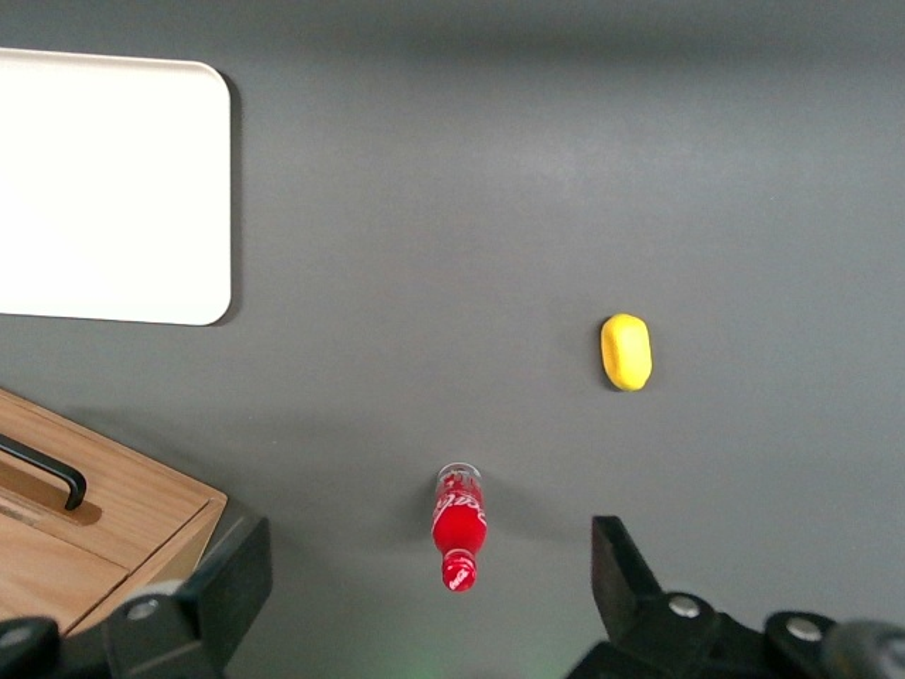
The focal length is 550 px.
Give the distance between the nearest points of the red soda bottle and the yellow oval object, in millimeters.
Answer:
173
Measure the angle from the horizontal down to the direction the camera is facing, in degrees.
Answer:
81
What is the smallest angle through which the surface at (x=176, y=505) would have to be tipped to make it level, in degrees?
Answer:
89
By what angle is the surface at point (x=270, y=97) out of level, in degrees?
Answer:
0
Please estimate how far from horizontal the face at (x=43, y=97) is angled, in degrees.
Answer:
0
